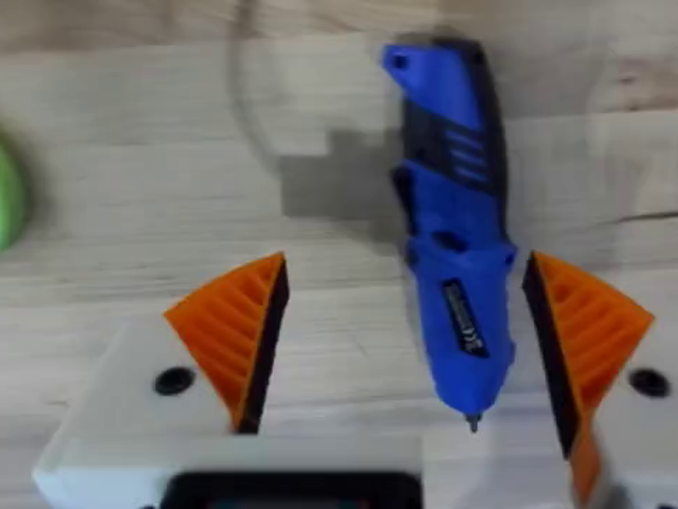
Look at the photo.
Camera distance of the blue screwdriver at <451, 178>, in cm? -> Approximately 23.1 cm.
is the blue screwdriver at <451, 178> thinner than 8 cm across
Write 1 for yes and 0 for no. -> 1
